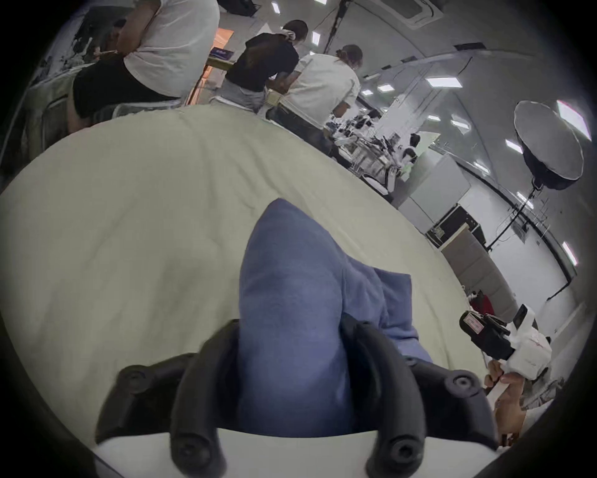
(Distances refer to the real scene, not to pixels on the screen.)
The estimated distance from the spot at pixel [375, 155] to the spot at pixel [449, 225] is 105.3 inches.
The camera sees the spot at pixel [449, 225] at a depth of 138.3 inches.
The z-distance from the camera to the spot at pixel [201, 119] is 14.6 inches.
